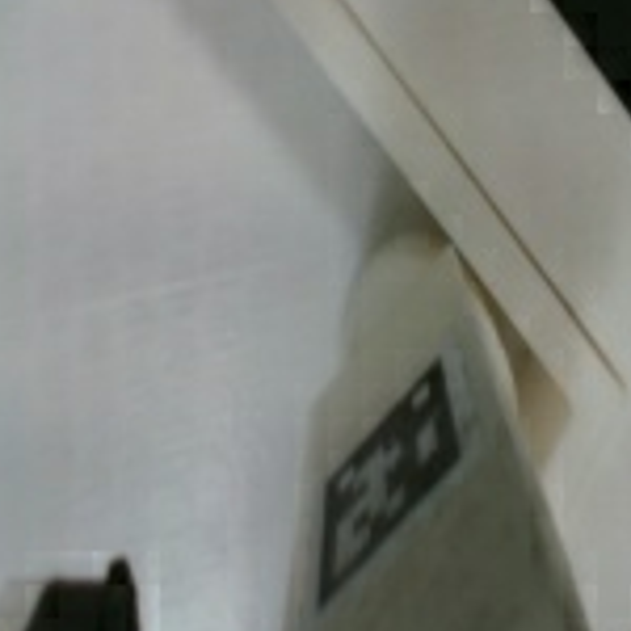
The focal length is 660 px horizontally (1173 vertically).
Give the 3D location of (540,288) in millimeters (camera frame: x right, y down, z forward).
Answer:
(38, -3, 111)

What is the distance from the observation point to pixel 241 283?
14.3cm

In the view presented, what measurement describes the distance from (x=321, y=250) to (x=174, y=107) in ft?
0.112

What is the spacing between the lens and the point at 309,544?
0.093 meters

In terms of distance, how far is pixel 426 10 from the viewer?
0.106 m

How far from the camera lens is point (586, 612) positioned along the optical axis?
0.120m

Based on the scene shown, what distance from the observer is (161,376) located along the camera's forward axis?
148 millimetres

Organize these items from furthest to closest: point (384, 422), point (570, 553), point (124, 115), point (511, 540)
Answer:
point (124, 115) > point (570, 553) > point (384, 422) > point (511, 540)

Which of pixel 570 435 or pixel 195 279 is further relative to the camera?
pixel 195 279

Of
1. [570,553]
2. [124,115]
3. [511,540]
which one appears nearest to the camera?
[511,540]

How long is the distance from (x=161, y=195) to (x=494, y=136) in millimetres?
70

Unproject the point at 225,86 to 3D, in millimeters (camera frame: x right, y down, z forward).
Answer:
(-18, -26, 137)

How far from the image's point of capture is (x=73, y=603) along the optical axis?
0.259 feet

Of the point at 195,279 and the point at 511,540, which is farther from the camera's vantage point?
the point at 195,279

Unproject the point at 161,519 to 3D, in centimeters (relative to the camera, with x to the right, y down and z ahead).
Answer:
(-3.4, 2.6, 15.3)

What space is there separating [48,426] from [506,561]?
11.8 cm

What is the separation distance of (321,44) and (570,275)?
4.7cm

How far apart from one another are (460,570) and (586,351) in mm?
59

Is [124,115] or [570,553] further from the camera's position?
[124,115]

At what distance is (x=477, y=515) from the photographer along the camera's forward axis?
0.222 feet

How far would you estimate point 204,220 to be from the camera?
0.142m

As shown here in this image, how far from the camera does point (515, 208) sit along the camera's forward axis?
4.31 inches
